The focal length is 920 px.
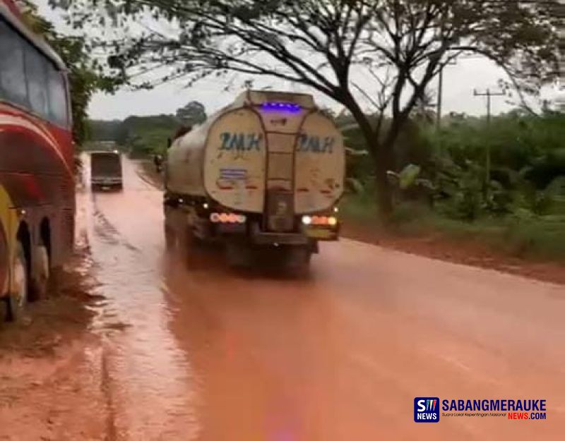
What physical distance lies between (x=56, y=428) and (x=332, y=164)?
32.9ft

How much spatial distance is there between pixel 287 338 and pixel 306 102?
6781mm

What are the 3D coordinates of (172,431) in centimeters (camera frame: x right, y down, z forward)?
(-77, 148, 646)

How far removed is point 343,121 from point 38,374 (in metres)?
32.8

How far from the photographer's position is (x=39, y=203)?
36.6ft

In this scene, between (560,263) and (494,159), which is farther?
(494,159)

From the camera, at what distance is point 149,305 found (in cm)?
1227

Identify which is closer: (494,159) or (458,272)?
(458,272)

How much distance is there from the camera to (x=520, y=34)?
21734 mm

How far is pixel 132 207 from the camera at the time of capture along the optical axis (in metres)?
37.4

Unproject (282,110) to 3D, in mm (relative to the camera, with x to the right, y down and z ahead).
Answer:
(6, -1865, 15633)

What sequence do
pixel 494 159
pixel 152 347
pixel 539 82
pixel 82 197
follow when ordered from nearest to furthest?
pixel 152 347
pixel 539 82
pixel 494 159
pixel 82 197

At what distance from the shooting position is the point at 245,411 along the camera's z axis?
698 centimetres

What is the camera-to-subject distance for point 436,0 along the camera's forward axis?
2125cm

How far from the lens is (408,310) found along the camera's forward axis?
12.0m

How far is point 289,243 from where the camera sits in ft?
50.6

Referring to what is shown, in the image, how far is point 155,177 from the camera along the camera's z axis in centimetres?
6556

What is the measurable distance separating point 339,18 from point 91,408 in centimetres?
1838

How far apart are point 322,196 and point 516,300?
4.04 metres

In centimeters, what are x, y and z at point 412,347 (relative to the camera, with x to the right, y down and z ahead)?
(133, 129, 940)

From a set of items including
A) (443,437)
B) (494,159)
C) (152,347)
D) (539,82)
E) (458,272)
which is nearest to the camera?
(443,437)

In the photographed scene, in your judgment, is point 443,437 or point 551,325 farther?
point 551,325

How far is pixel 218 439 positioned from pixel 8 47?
516 centimetres
